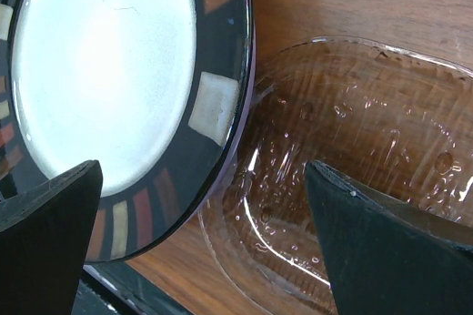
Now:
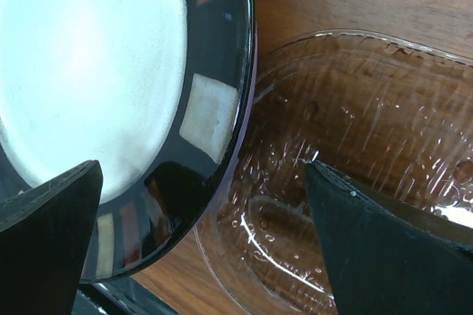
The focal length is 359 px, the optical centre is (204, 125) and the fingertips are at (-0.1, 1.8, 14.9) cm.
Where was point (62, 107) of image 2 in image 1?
[83, 109]
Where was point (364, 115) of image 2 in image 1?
[354, 113]
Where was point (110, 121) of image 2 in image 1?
[126, 119]
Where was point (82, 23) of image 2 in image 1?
[103, 33]
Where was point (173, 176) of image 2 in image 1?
[182, 162]
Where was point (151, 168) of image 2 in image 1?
[163, 157]
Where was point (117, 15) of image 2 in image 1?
[135, 26]
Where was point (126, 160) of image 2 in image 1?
[141, 152]
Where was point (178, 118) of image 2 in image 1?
[187, 112]
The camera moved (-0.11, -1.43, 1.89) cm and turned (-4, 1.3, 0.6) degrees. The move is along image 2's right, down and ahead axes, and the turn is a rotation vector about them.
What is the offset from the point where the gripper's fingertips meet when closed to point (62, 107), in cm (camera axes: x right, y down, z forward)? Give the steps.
Same point in image 1: (83, 109)
Lens distortion: small
With the camera's turn undone = (83, 109) rotated by (4, -1.3, -0.6) degrees = (73, 85)
Parallax in y = 85 − 107 = -22 px
Pixels from centre = 85 − 125 = -40 px
Depth = (focal length × move down − pixels from centre × move ahead) / parallax = (359 × (-1.43) − (-40) × 1.89) / (-22) = (-513.37 − (-75.6)) / (-22) = -437.77 / (-22) = 19.9 cm
Right of the camera = (x − centre x) × depth / focal length = (62 − 204) × 19.9 / 359 = -7.9 cm
Down from the camera = (y − centre y) × depth / focal length = (107 − 125) × 19.9 / 359 = -1.0 cm
Offset = (right, down, depth) − fingertips = (-7.9, -1.0, 19.9) − (-0.1, 1.8, 14.9) = (-7.8, -2.8, 5.0) cm
Between the fingers? no
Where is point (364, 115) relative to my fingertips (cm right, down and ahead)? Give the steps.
Same point in image 1: (354, 113)
Lens distortion: small
With the camera's turn undone = (354, 113) rotated by (4, -1.3, -0.6) degrees = (345, 87)
Parallax in y = 87 − 115 = -28 px
Pixels from centre = 87 − 125 = -38 px
Depth = (focal length × move down − pixels from centre × move ahead) / parallax = (359 × (-1.43) − (-38) × 1.89) / (-28) = (-513.37 − (-71.82)) / (-28) = -441.55 / (-28) = 15.8 cm
Right of the camera = (x − centre x) × depth / focal length = (364 − 204) × 15.8 / 359 = 7.0 cm
Down from the camera = (y − centre y) × depth / focal length = (115 − 125) × 15.8 / 359 = -0.4 cm
Offset = (right, down, depth) − fingertips = (7.0, -0.4, 15.8) − (-0.1, 1.8, 14.9) = (7.1, -2.2, 0.9) cm
Between the fingers? no
